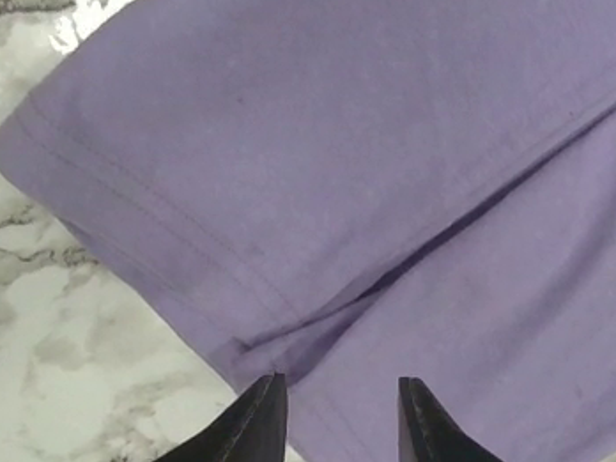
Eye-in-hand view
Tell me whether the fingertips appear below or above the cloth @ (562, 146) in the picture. below
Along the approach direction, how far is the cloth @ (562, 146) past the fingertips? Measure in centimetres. 9.4
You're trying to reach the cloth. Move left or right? right
